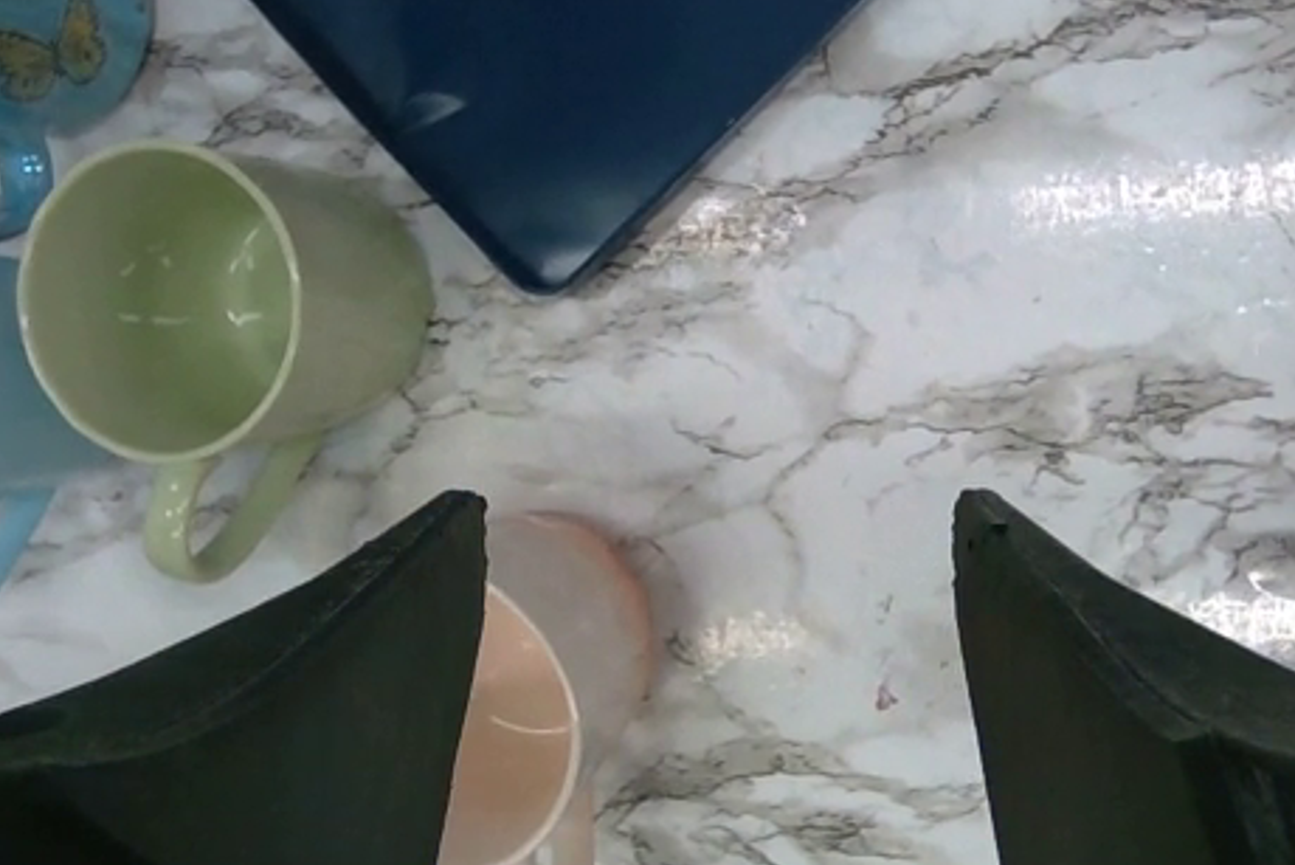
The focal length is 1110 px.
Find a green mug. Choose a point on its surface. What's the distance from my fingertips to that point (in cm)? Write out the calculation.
Where the fingertips would meet: pixel (716, 518), depth ≈ 14.9 cm
Green mug: pixel (212, 302), depth ≈ 36.5 cm
Forward = object depth - fingertip depth = 36.5 - 14.9 = 21.6 cm
Right of the fingertips ≈ -17.6 cm
Down from the fingertips ≈ -4.3 cm
Straight-line distance = √(forward² + right² + down²) = √(21.6² + (-17.6)² + (-4.3)²) = 28.2 cm
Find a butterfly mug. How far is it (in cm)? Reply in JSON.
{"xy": [1, 1], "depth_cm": 32.3}
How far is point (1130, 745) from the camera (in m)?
0.078
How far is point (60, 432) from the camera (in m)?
0.342
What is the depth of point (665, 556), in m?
0.370
